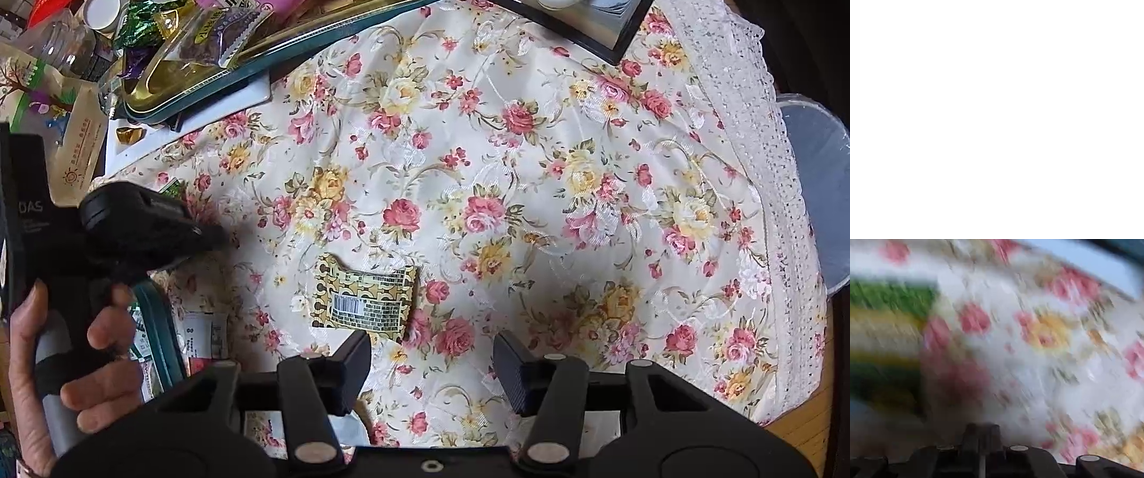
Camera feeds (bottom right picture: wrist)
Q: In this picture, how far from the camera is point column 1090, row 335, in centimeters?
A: 18.3 centimeters
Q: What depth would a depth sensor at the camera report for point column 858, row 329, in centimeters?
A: 15.3 centimeters
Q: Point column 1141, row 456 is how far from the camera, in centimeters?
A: 18.8 centimeters
